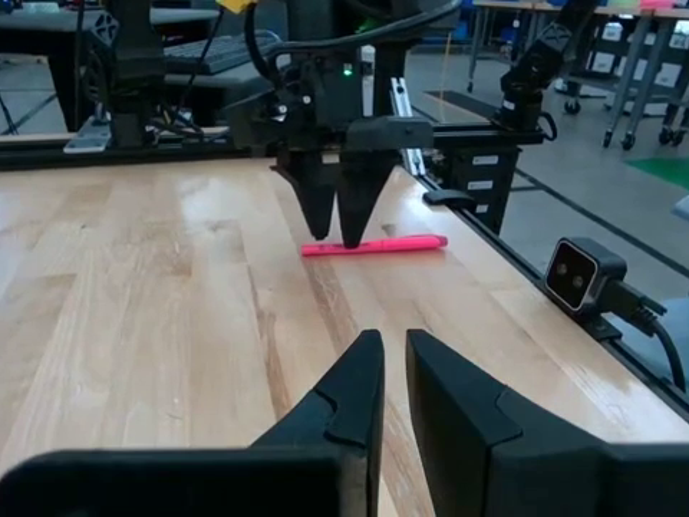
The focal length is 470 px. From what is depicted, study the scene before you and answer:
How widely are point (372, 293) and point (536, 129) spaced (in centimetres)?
55.2

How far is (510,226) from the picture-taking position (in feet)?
7.533

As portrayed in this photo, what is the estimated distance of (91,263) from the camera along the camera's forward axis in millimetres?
405

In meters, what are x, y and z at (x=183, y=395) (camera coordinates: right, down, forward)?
(-0.097, 0.082, 0.278)

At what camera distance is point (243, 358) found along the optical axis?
1.012ft

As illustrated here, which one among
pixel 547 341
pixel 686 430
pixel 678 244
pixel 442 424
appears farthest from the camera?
pixel 678 244

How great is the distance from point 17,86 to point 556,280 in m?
4.876

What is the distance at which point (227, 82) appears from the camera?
2.825 feet

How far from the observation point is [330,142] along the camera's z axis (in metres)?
0.346

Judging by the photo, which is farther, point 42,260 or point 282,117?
point 42,260

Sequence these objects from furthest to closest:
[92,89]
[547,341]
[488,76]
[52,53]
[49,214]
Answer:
1. [488,76]
2. [52,53]
3. [92,89]
4. [49,214]
5. [547,341]

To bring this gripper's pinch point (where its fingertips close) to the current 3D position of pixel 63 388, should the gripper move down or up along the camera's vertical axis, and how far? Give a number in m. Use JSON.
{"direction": "down", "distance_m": 0.059}

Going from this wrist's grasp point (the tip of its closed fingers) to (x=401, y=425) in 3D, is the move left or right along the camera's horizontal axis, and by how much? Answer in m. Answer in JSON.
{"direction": "right", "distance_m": 0.022}

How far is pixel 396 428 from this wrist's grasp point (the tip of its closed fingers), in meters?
0.171

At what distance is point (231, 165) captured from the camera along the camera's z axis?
2.093 ft

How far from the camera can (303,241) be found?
1.485ft

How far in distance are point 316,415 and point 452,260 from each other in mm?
381

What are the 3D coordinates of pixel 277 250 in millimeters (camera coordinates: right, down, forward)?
(-62, -7, 437)

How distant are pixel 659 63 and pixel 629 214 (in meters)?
1.725

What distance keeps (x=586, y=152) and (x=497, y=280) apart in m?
3.527

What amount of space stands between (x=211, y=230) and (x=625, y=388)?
14.77 inches

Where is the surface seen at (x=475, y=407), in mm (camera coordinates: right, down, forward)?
(19, 22, 68)

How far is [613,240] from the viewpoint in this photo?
217.8 cm

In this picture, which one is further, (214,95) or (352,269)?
(214,95)

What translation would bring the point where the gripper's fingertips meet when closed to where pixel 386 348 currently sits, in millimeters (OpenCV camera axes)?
(19, 42, 213)

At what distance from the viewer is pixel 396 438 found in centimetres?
25.6
